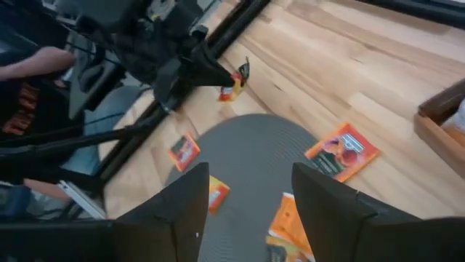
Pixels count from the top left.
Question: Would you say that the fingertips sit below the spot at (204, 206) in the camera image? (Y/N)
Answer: N.

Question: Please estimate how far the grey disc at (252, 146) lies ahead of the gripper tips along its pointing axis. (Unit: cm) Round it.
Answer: 29 centimetres.

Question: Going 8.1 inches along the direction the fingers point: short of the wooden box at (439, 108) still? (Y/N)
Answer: N.

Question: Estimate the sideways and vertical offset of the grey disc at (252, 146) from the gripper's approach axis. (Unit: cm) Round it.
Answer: Right: 3 centimetres, down: 11 centimetres.

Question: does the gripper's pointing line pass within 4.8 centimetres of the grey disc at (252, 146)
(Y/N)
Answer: N.

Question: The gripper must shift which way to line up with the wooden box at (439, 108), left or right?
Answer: Right.

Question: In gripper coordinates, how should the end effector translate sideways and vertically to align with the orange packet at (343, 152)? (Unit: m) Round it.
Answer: Right: 0.14 metres, down: 0.08 metres.

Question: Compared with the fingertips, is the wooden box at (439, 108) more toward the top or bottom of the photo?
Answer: Top.

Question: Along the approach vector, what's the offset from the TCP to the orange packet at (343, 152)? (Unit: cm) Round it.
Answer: 20 centimetres.

